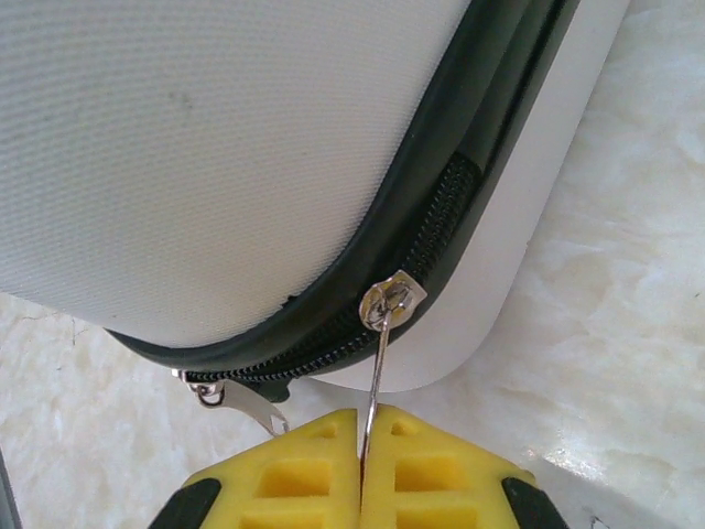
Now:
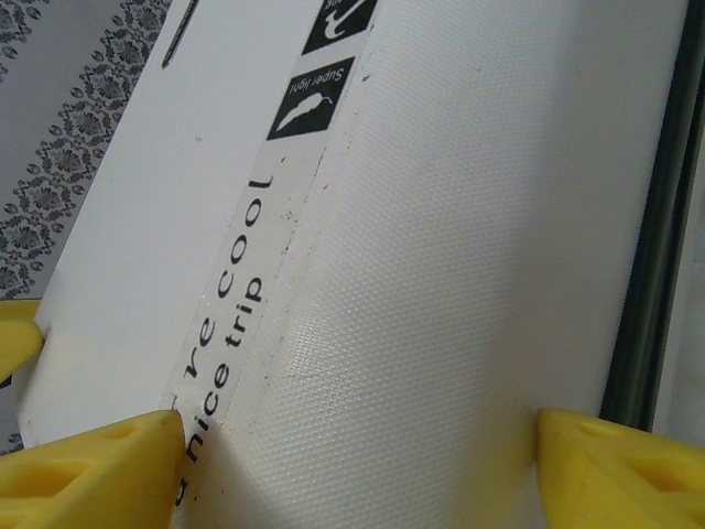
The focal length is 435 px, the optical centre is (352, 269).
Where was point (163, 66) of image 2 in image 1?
out of view
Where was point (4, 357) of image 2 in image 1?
out of view
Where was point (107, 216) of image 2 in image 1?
out of view
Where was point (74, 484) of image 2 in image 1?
on the gripper
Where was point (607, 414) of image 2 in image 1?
on the gripper
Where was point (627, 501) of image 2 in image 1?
on the gripper
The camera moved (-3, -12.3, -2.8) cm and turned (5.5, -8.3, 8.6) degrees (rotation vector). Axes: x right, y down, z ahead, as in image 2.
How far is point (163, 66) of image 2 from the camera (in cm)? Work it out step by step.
Match in image 1: out of view, so can't triangulate
Estimated depth ~ 24.1 cm
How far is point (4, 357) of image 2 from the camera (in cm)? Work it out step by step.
Match in image 1: out of view, so can't triangulate
Estimated depth ~ 19.8 cm
